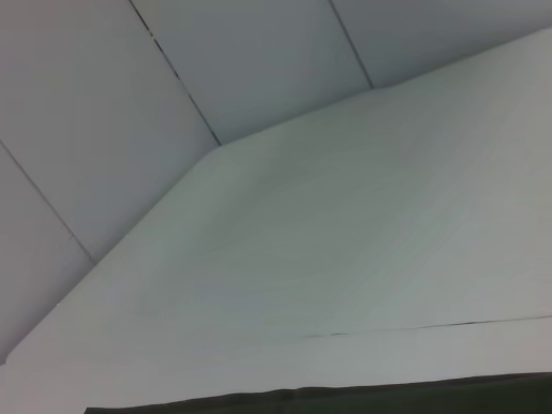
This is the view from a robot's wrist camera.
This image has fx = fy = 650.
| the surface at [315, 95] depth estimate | 45 in. |
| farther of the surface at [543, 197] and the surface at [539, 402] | The surface at [543, 197]. |
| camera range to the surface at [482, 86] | 33 in. |
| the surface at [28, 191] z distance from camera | 40 in. |
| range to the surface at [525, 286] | 18 in. |
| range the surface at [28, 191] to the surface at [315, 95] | 20 in. |
